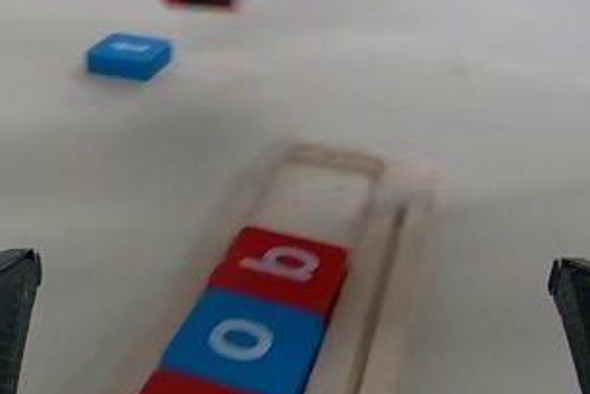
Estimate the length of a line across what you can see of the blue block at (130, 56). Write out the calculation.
Physical size: about 4.1 cm
Edge pixels: (85, 56), (172, 56)
Size in pixels = 172 - 85 = 87 px
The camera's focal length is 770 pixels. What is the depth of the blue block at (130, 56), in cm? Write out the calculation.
Depth = focal length * physical size / size in pixels = 770 * 4.1 / 87 = 36.3 cm
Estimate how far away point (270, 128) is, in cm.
32.1
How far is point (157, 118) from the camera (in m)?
0.324
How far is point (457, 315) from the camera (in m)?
0.227
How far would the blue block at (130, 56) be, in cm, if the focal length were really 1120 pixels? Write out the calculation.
Depth = focal length * physical size / size in pixels = 1120 * 4.1 / 87 = 52.8 cm
